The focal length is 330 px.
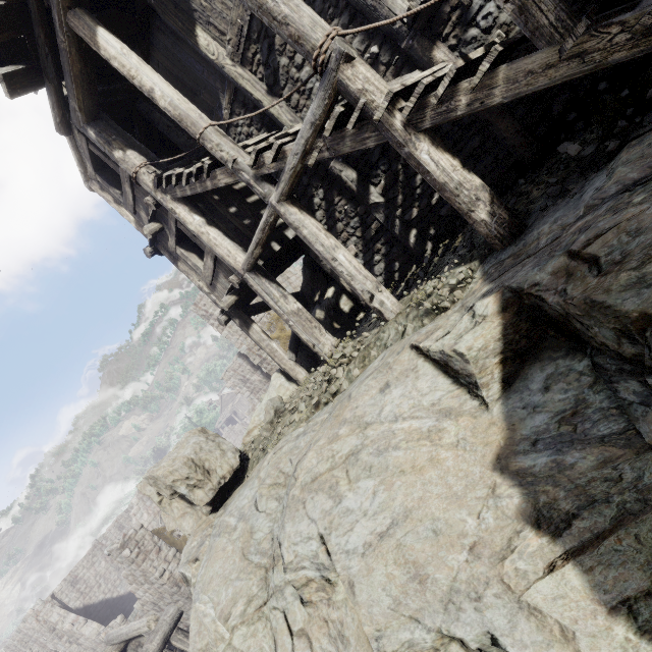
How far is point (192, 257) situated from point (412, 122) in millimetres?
6835

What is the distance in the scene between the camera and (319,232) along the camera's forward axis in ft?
18.9

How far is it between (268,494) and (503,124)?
7167 millimetres

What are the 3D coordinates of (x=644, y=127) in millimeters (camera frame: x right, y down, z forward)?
(3029, -1885, 3102)

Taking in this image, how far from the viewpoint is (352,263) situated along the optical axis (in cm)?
585

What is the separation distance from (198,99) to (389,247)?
19.5ft

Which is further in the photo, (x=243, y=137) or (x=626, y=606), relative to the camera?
(x=243, y=137)

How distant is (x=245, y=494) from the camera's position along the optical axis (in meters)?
6.56

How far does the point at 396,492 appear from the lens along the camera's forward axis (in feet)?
11.4

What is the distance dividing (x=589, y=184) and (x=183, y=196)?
714 centimetres

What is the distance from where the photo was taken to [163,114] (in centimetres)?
849

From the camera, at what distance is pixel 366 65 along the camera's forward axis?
3.92 metres

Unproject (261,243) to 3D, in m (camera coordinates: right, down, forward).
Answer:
(-1.33, -1.68, 6.68)

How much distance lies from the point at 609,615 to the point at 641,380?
1.57 metres

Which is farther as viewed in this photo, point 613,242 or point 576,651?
point 613,242

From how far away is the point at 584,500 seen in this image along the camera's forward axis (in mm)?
2418

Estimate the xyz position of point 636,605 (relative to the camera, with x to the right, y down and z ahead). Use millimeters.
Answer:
(1922, 1732, 2020)

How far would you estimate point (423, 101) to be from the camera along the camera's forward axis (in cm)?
374

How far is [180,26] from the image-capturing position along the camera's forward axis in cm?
689

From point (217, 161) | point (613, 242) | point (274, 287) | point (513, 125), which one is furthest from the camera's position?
point (274, 287)

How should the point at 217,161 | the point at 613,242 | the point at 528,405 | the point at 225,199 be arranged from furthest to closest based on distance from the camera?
1. the point at 225,199
2. the point at 217,161
3. the point at 528,405
4. the point at 613,242

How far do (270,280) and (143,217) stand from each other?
441cm
